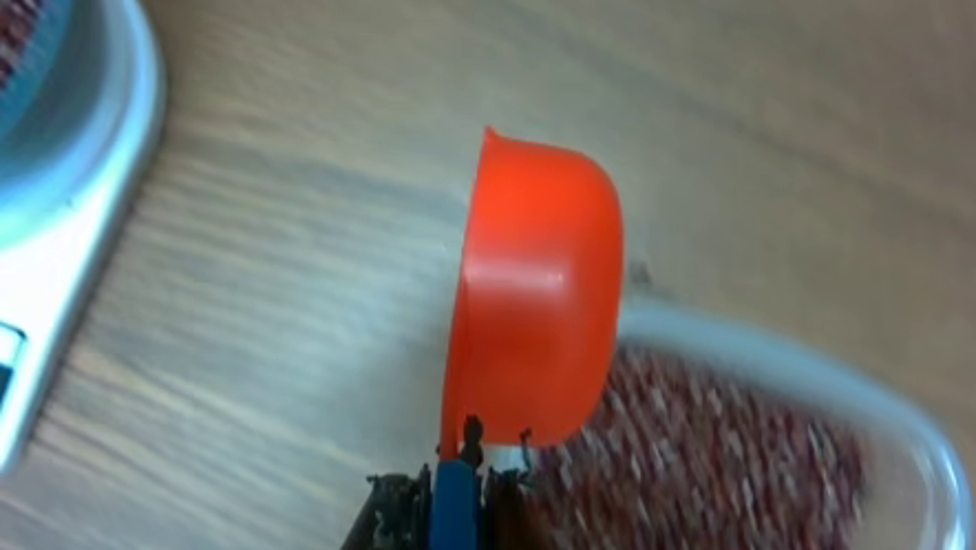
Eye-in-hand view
End to end, the orange scoop spans about 2 inches.
